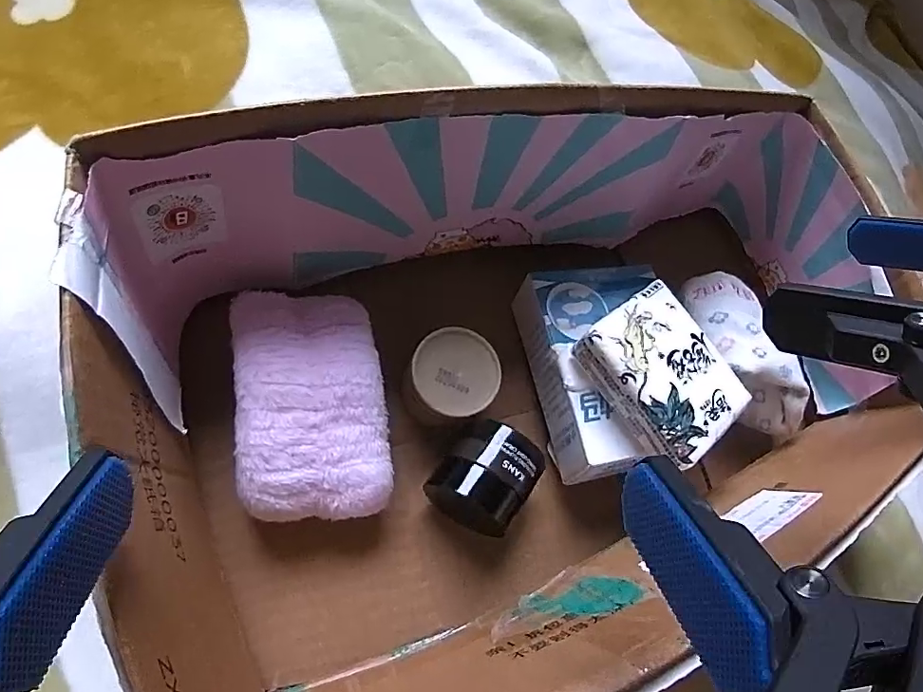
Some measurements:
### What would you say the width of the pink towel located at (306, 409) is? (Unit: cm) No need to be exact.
5 cm

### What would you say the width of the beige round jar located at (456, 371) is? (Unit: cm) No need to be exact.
3 cm

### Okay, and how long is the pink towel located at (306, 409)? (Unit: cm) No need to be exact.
8 cm

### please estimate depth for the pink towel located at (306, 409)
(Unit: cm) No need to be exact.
19 cm

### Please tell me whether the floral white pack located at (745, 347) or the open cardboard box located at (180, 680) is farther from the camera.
the floral white pack

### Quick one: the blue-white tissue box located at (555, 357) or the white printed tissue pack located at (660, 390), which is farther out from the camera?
the blue-white tissue box

